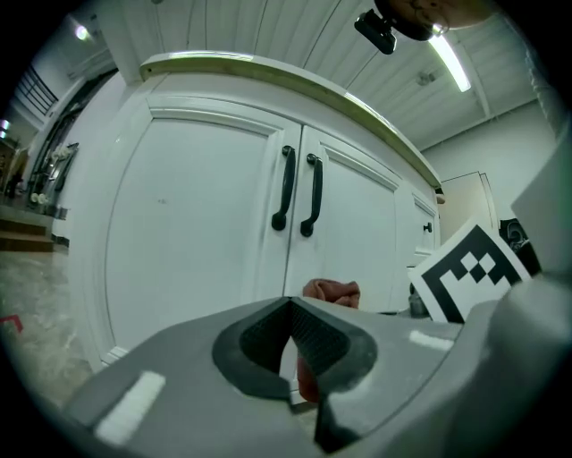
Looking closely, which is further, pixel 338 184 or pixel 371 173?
pixel 371 173

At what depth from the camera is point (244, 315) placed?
7.4 cm

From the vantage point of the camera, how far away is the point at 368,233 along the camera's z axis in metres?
0.22

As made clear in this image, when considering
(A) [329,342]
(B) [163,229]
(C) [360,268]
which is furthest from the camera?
(C) [360,268]

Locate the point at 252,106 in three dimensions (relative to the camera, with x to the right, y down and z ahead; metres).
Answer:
(-0.054, -0.201, 0.172)

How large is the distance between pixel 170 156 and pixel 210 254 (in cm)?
14.2

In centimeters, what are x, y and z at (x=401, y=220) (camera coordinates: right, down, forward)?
(26.9, -2.1, 25.5)

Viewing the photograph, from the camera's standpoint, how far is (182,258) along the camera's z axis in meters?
0.13

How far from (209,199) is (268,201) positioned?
7.1 centimetres

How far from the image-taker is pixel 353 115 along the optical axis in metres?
0.23

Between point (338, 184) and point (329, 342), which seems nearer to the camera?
point (329, 342)

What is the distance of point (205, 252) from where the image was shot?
13.7cm

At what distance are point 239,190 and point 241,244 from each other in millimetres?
67

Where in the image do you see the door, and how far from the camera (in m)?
(197,233), 0.137 m

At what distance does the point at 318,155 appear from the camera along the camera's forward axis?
196 millimetres

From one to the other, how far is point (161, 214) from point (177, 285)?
0.09 metres

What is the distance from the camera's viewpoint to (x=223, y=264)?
0.14 meters

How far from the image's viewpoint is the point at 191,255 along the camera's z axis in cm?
13.2

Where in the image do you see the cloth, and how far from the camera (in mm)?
[332,292], 149 mm
